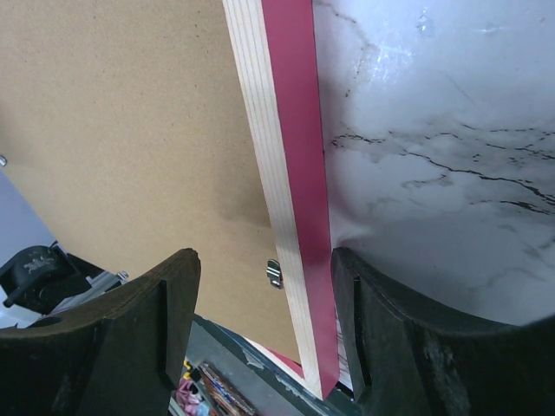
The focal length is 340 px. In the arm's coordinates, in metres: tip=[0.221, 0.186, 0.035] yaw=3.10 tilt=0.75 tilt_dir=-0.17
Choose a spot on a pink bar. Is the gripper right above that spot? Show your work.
Pink bar: pixel (288, 17)
Going straight down, the gripper lands at: (277, 244)
Offset right in the image ≈ 0.001 m
Offset up in the image ≈ 0.092 m
Image right, in the arm's axes = (cos(yaw), sin(yaw)) = (cos(3.10), sin(3.10)) = (-0.999, 0.042)
Image up, in the arm's axes = (-sin(yaw), cos(yaw)) = (-0.042, -0.999)
Move = offset right * image right + offset up * image up = 0.001 * (-0.999, 0.042) + 0.092 * (-0.042, -0.999) = (-0.005, -0.092) m
Target = tip + move = (0.221, 0.186) + (-0.005, -0.092) = (0.216, 0.094) m
Distance to move = sqrt((-0.005)^2 + (-0.092)^2) = 0.092 m
Lined up (within 0.02 m)? 0.092 >= 0.02, so no
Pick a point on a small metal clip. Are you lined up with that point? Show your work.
Small metal clip: pixel (272, 270)
Going straight down, the gripper lands at: (277, 244)
Offset right in the image ≈ -0.003 m
Offset up in the image ≈ -0.022 m
Image right, in the arm's axes = (cos(yaw), sin(yaw)) = (cos(3.10), sin(3.10)) = (-0.999, 0.042)
Image up, in the arm's axes = (-sin(yaw), cos(yaw)) = (-0.042, -0.999)
Move = offset right * image right + offset up * image up = -0.003 * (-0.999, 0.042) + (-0.022) * (-0.042, -0.999) = (0.004, 0.022) m
Target = tip + move = (0.221, 0.186) + (0.004, 0.022) = (0.225, 0.208) m
Distance to move = sqrt(0.004^2 + 0.022^2) = 0.022 m
Lined up (within 0.02 m)? 0.022 >= 0.02, so no
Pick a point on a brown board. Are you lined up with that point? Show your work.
Brown board: pixel (126, 145)
Going straight down, the gripper lands at: (277, 244)
Offset right in the image ≈ -0.102 m
Offset up in the image ≈ 0.014 m
Image right, in the arm's axes = (cos(yaw), sin(yaw)) = (cos(3.10), sin(3.10)) = (-0.999, 0.042)
Image up, in the arm's axes = (-sin(yaw), cos(yaw)) = (-0.042, -0.999)
Move = offset right * image right + offset up * image up = -0.102 * (-0.999, 0.042) + 0.014 * (-0.042, -0.999) = (0.101, -0.018) m
Target = tip + move = (0.221, 0.186) + (0.101, -0.018) = (0.322, 0.168) m
Distance to move = sqrt(0.101^2 + (-0.018)^2) = 0.103 m
Lined up (within 0.02 m)? 0.103 >= 0.02, so no
